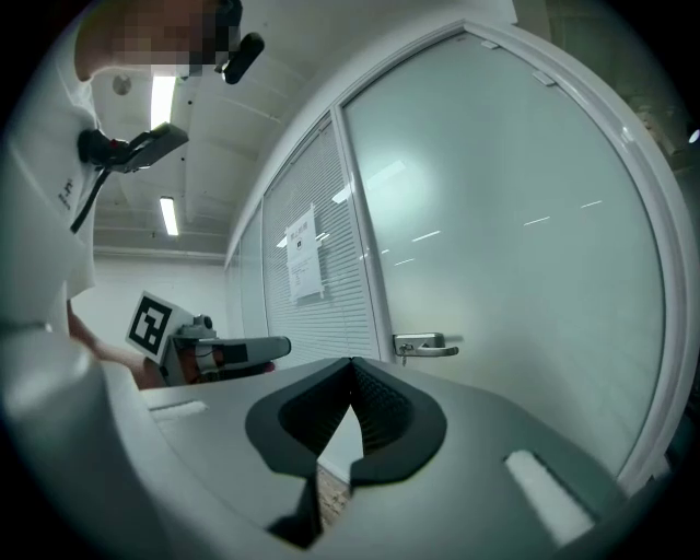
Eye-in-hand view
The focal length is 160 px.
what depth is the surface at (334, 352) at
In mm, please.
~683 millimeters
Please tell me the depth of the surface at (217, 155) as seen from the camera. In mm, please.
~1816 millimeters
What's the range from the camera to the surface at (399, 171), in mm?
~523 millimeters
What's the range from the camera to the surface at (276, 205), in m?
~1.202 meters
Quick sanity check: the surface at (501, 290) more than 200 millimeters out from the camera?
yes
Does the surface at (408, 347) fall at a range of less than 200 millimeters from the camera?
no
